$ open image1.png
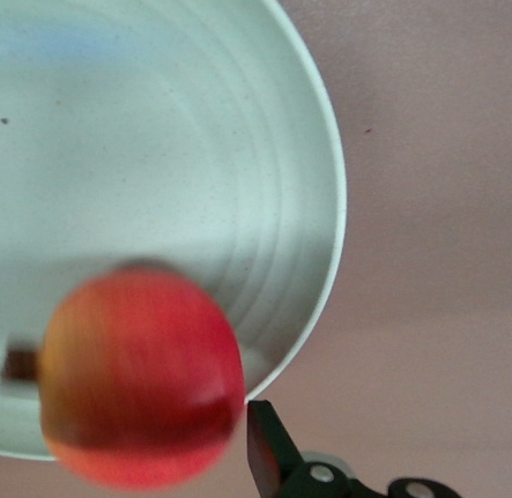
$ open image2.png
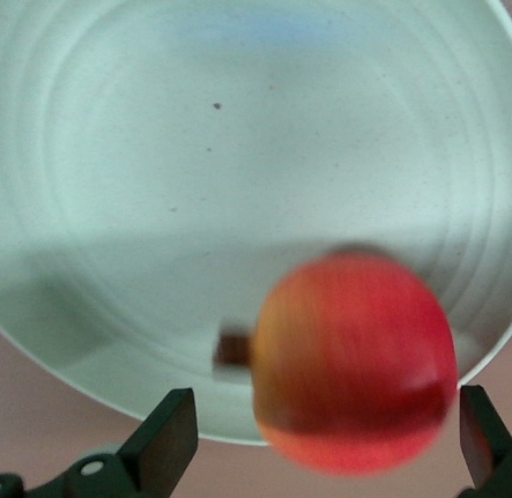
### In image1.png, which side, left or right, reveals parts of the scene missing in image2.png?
right

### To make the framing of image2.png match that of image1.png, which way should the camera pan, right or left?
right

